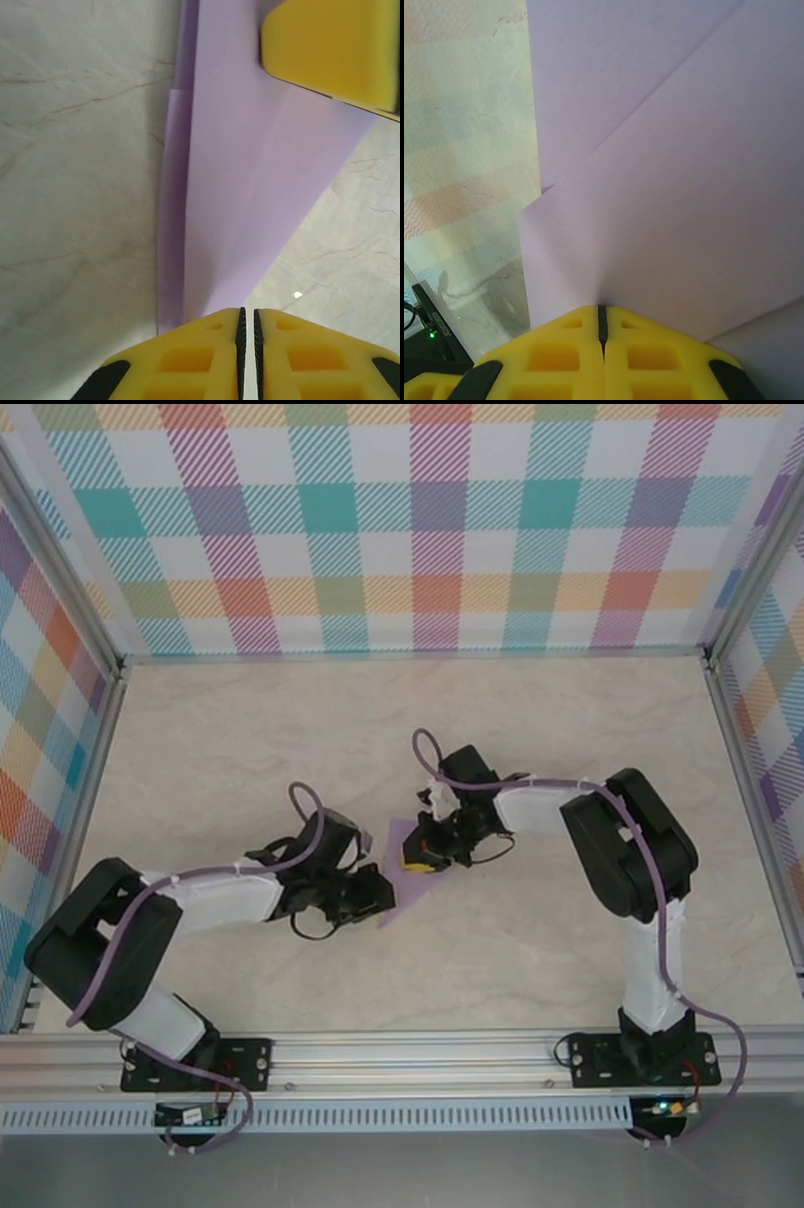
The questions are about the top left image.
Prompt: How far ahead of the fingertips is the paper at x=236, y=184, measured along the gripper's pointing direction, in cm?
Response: 2.7

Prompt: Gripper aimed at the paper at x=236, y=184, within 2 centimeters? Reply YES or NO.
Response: NO

